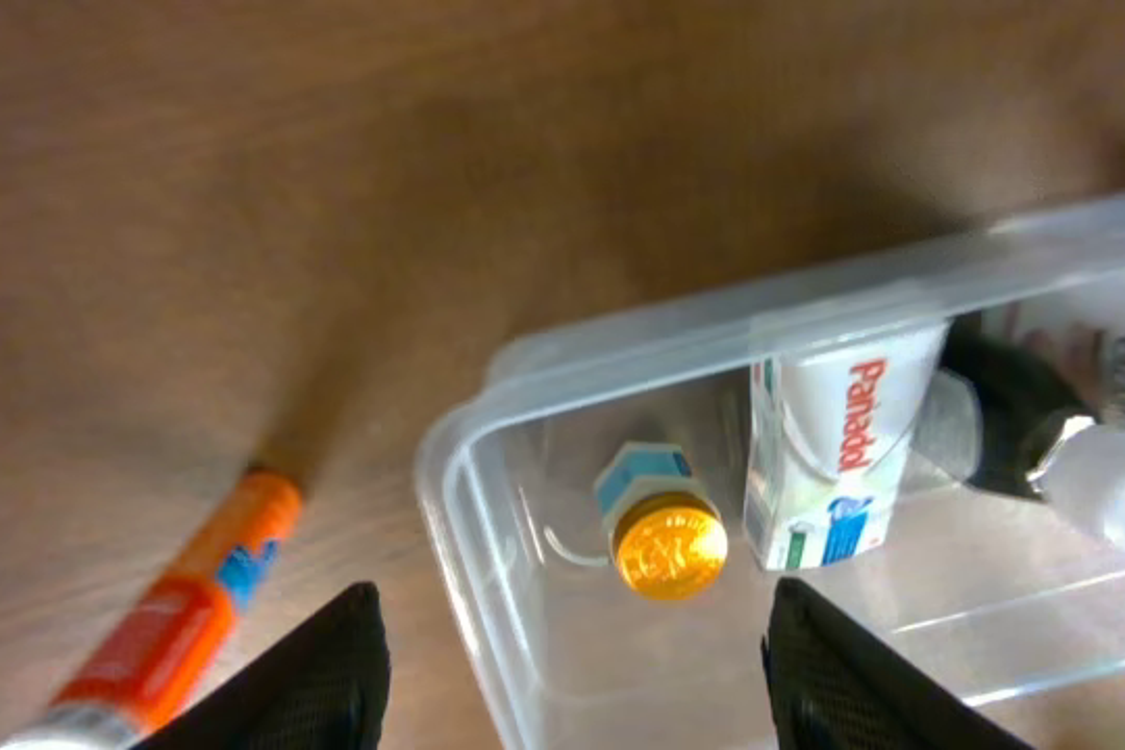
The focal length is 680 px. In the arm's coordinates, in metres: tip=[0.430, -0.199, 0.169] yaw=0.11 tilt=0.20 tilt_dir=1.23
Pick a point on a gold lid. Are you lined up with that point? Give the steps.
Gold lid: at (671, 542)
Where the gripper would land: (543, 337)
Error right in the image: about 0.042 m
Error up in the image: about -0.059 m
Image right, in the arm's axes = (cos(yaw), sin(yaw)) = (cos(0.11), sin(0.11)) = (0.994, 0.110)
Image up, in the arm's axes = (-sin(yaw), cos(yaw)) = (-0.110, 0.994)
Move = error right * image right + error up * image up = 0.042 * (0.994, 0.110) + (-0.059) * (-0.110, 0.994) = (0.048, -0.054) m
Target = tip + move = (0.430, -0.199) + (0.048, -0.054) = (0.478, -0.253) m
Length of the move = sqrt(0.048^2 + (-0.054)^2) = 0.072 m
Lined up (within 0.02 m)? 0.072 >= 0.02, so no
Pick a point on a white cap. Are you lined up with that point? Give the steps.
White cap: at (1119, 482)
Where the gripper would land: (543, 337)
Error right in the image: about 0.143 m
Error up in the image: about -0.013 m
Image right, in the arm's axes = (cos(yaw), sin(yaw)) = (cos(0.11), sin(0.11)) = (0.994, 0.110)
Image up, in the arm's axes = (-sin(yaw), cos(yaw)) = (-0.110, 0.994)
Move = error right * image right + error up * image up = 0.143 * (0.994, 0.110) + (-0.013) * (-0.110, 0.994) = (0.144, 0.003) m
Target = tip + move = (0.430, -0.199) + (0.144, 0.003) = (0.574, -0.196) m
Length of the move = sqrt(0.144^2 + 0.003^2) = 0.144 m
Lined up (within 0.02 m)? 0.144 >= 0.02, so no
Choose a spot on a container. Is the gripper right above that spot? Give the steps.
Container: at (1023, 611)
Where the gripper would land: (543, 337)
Error right in the image: about 0.200 m
Error up in the image: about -0.112 m
Image right, in the arm's axes = (cos(yaw), sin(yaw)) = (cos(0.11), sin(0.11)) = (0.994, 0.110)
Image up, in the arm's axes = (-sin(yaw), cos(yaw)) = (-0.110, 0.994)
Move = error right * image right + error up * image up = 0.200 * (0.994, 0.110) + (-0.112) * (-0.110, 0.994) = (0.211, -0.089) m
Target = tip + move = (0.430, -0.199) + (0.211, -0.089) = (0.641, -0.288) m
Length of the move = sqrt(0.211^2 + (-0.089)^2) = 0.229 m
Lined up (within 0.02 m)? 0.229 >= 0.02, so no
